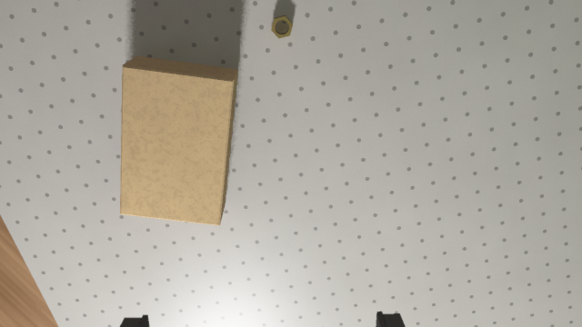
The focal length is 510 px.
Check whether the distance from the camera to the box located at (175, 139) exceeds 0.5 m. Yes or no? no
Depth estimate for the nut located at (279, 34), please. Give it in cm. approximately 25.2 cm
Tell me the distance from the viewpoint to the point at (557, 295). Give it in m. approximately 0.316 m
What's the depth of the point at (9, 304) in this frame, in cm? approximately 31.7 cm
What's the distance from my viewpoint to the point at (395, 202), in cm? approximately 29.2 cm
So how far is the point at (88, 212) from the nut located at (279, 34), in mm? approximately 148 mm
